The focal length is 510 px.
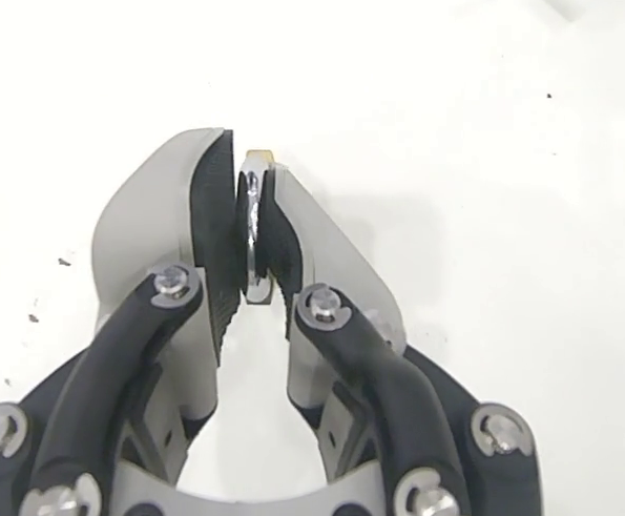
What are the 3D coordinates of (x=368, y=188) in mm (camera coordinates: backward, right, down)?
(-177, 19, -24)

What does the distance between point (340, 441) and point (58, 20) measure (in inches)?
6.88

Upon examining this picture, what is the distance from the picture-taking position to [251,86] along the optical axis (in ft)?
0.566

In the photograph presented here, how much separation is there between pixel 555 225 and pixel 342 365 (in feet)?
0.415

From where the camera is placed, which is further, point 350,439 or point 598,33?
point 598,33

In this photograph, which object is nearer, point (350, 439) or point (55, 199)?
point (350, 439)

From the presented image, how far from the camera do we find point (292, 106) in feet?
0.569

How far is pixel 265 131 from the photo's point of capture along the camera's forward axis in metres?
0.174

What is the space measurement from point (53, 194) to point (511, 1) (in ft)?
0.586

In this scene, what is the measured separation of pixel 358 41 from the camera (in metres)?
0.171

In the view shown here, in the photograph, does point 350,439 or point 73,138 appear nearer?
point 350,439

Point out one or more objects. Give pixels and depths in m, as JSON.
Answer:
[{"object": "silver shackle", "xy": [251, 246], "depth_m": 0.115}]

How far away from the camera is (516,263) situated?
0.592ft

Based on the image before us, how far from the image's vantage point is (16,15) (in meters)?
0.169

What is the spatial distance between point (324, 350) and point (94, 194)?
12.7 centimetres

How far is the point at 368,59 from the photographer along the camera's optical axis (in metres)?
0.172

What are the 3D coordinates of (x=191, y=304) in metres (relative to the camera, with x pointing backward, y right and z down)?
(-0.084, -0.020, 0.008)

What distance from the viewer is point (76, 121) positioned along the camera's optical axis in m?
0.173
